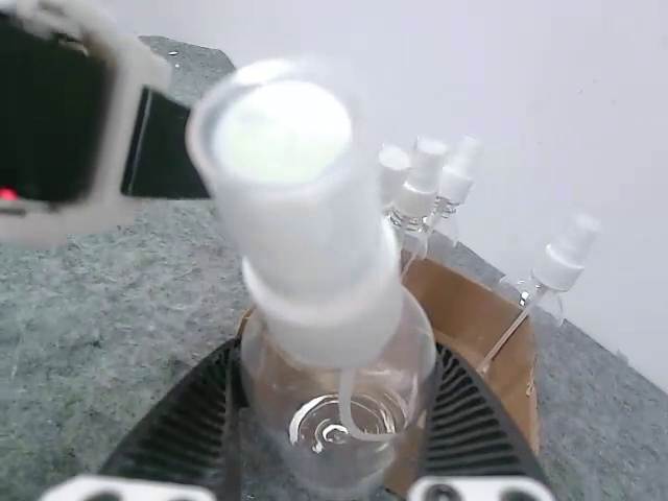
How far does pixel column 578, row 120 lie from the point of view of this shot?
About 41.3 cm.
Report the point-to-point distance between pixel column 578, row 120 and pixel column 116, row 353.
About 40.1 cm.
Note to self: check how much farther pixel column 574, row 73 is from the camera than pixel column 126, row 353.
About 16.0 cm.
Depth reading at pixel column 328, row 174?
About 5.8 cm.
I'd like the distance from the camera to pixel column 576, row 401.
About 35.7 cm.
Pixel column 596, row 29 and pixel column 116, row 353: which of them is farther from the lens?
Pixel column 596, row 29.
What is the true 3D distance from pixel column 576, row 401 to pixel column 328, row 174?
About 36.9 cm.
